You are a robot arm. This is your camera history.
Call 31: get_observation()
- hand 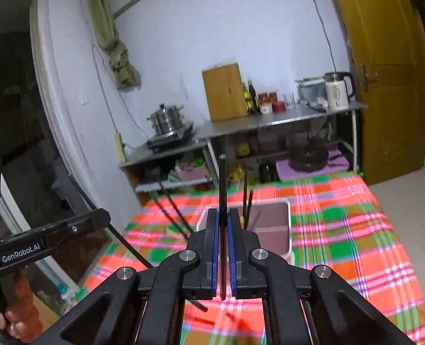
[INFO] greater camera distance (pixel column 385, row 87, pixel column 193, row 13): pixel column 193, row 13
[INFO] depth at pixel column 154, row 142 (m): 1.40
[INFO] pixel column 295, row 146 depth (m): 1.49
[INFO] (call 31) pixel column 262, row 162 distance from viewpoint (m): 1.70
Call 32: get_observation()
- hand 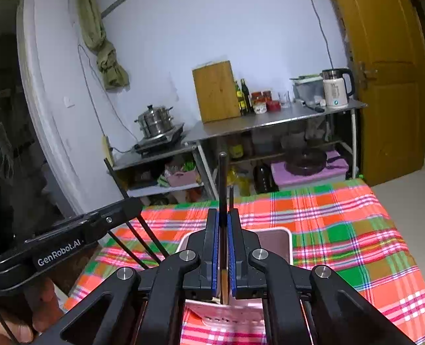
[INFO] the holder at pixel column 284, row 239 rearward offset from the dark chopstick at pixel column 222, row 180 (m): 0.13
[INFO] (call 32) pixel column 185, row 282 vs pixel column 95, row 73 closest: pixel column 185, row 282
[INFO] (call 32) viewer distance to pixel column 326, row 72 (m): 0.94
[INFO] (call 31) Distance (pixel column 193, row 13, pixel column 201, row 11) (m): 0.07
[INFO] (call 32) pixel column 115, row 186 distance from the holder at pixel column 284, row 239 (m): 1.48
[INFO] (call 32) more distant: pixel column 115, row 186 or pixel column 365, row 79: pixel column 115, row 186
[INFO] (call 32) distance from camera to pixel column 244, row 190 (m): 1.66
